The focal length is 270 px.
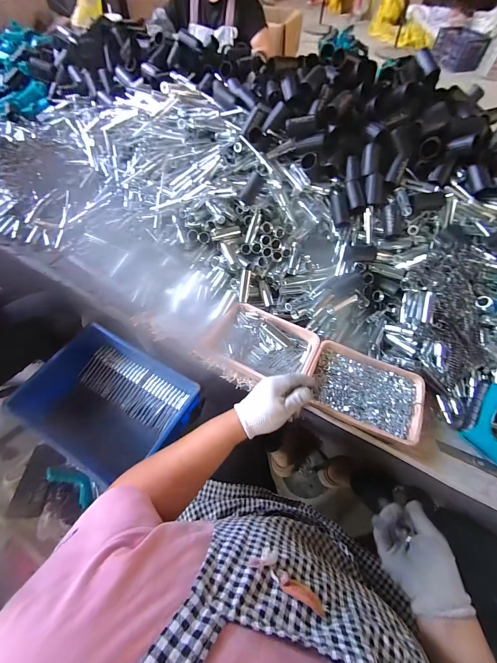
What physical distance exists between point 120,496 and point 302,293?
1.606ft

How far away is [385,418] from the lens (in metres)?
0.49

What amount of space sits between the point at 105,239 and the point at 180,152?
10.97 inches

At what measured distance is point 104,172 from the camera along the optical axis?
28.93 inches

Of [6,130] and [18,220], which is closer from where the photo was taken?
[18,220]

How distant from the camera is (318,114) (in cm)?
55.8

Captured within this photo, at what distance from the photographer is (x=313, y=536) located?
0.36 meters

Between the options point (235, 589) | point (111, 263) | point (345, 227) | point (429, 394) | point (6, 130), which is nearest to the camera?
point (235, 589)

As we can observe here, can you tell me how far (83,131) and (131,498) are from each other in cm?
96.2

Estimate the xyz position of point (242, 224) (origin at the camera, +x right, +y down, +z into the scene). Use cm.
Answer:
(-1.3, -25.0, 63.7)

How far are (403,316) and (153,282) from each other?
548 mm

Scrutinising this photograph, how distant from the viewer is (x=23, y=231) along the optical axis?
0.72 meters

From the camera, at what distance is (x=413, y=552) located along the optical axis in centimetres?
38.3

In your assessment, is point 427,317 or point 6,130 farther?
point 6,130

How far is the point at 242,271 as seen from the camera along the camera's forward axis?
0.59 meters

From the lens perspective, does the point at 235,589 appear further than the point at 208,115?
No

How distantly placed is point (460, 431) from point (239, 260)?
1.726 feet

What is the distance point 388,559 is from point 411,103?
0.81 m

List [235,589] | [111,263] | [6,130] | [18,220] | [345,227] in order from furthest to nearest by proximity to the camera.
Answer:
1. [6,130]
2. [18,220]
3. [111,263]
4. [345,227]
5. [235,589]

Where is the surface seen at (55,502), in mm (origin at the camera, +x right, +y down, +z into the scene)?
(-471, 419, 668)

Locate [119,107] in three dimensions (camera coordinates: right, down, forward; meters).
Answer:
(-0.332, -0.577, 0.703)

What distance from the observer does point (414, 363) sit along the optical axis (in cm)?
52.5

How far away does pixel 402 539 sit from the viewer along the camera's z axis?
399 millimetres
